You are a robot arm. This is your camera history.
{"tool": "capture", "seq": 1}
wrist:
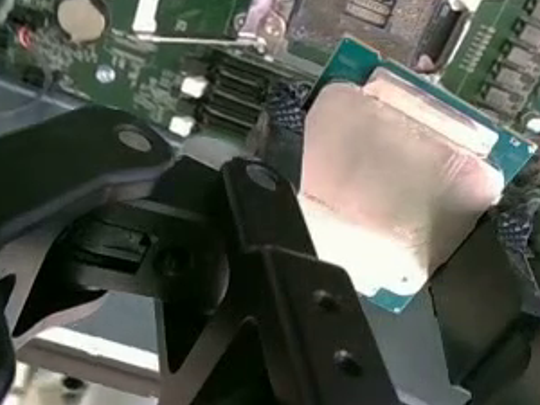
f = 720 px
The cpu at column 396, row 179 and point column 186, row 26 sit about 20 cm from each other.
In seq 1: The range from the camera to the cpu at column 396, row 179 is 14 cm.
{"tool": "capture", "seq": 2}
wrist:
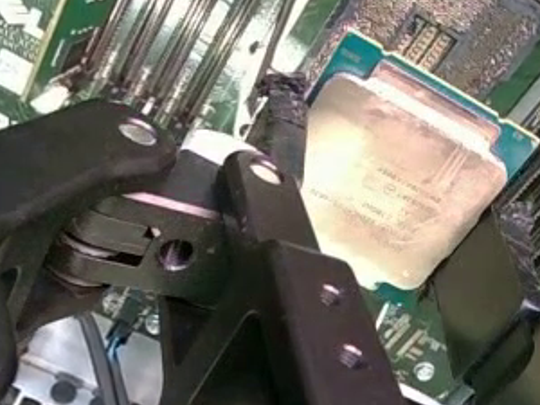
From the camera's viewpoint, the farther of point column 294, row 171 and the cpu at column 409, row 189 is the cpu at column 409, row 189.
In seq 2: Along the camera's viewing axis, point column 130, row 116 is 11 cm out.
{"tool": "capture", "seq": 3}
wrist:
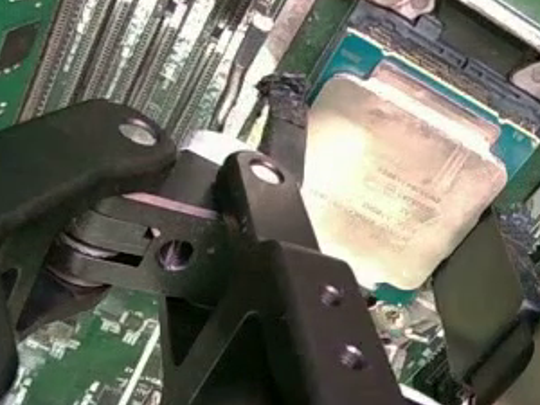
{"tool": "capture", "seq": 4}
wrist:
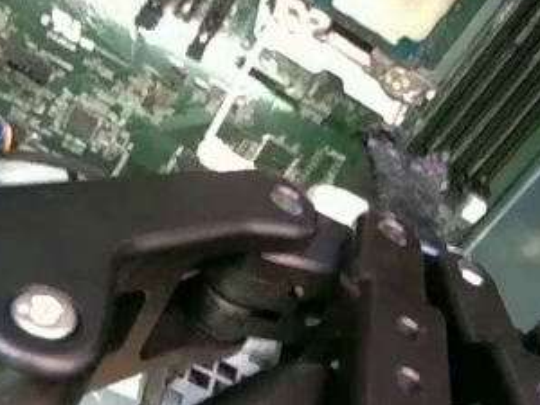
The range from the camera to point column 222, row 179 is 11 cm.
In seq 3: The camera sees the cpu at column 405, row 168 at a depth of 14 cm.
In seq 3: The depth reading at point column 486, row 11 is 14 cm.
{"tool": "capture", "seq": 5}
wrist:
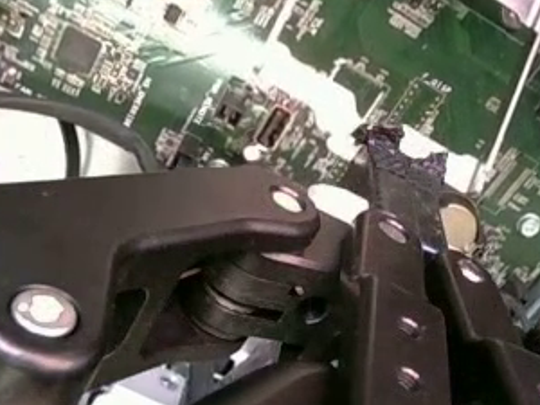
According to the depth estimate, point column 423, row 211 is 14 cm from the camera.
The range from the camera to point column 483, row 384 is 10 cm.
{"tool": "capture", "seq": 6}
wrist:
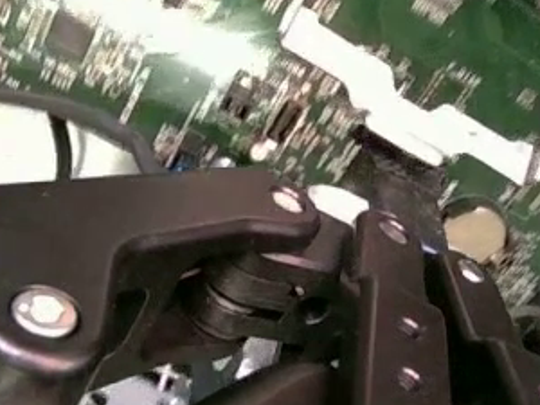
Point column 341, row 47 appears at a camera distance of 19 cm.
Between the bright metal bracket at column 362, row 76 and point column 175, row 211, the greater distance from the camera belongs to the bright metal bracket at column 362, row 76.
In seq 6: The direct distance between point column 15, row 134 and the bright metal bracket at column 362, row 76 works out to 11 cm.
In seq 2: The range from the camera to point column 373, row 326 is 8 cm.
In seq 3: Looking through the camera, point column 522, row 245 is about 14 cm away.
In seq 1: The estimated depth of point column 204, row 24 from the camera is 32 cm.
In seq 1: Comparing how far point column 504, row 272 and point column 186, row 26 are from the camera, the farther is point column 186, row 26.
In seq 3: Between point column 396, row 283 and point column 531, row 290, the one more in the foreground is point column 531, row 290.
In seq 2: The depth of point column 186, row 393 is 10 cm.
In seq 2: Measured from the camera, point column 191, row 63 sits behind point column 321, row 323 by 13 cm.
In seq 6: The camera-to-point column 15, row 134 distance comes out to 22 cm.
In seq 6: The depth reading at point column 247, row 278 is 11 cm.
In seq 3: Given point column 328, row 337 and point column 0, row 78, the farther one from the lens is point column 0, row 78.
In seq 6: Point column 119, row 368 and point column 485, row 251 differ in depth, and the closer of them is point column 119, row 368.
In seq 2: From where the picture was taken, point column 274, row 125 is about 13 cm away.
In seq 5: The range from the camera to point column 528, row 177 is 22 cm.
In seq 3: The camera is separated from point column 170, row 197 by 11 cm.
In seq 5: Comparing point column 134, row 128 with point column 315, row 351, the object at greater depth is point column 134, row 128.
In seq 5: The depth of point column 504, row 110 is 21 cm.
